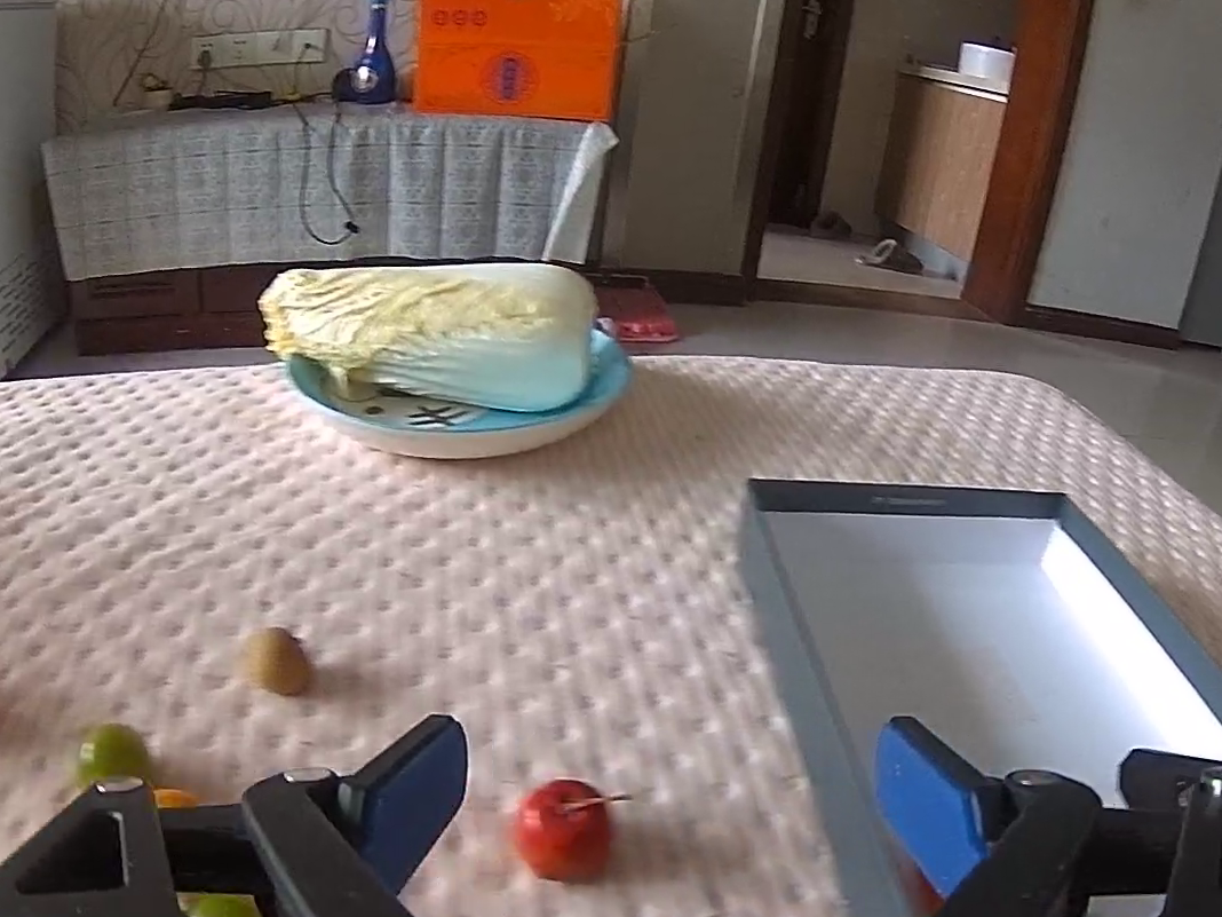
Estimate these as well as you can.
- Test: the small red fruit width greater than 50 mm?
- nope
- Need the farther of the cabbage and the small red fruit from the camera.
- the cabbage
